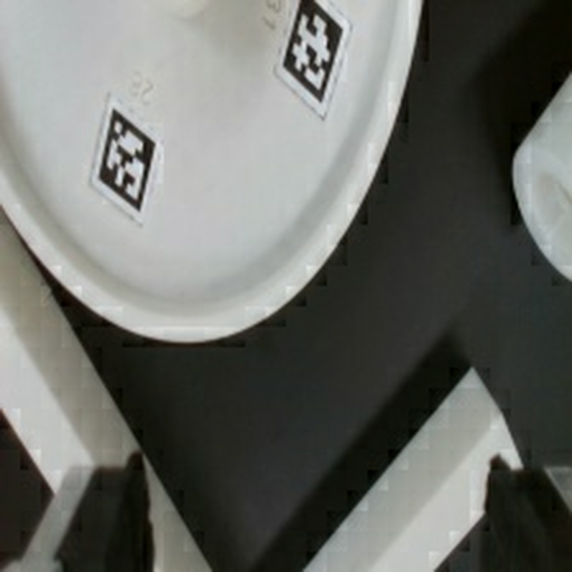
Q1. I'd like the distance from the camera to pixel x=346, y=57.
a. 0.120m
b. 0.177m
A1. b. 0.177m

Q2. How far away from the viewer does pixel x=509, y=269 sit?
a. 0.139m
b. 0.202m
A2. b. 0.202m

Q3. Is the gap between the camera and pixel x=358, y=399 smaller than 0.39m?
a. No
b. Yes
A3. b. Yes

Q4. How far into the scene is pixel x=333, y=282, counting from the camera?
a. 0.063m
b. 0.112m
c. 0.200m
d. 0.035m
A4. c. 0.200m

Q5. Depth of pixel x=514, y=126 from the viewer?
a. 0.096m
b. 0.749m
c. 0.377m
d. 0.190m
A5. d. 0.190m

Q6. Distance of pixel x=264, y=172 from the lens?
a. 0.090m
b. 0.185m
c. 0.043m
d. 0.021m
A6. b. 0.185m

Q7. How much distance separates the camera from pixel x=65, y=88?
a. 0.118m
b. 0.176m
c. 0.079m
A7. b. 0.176m

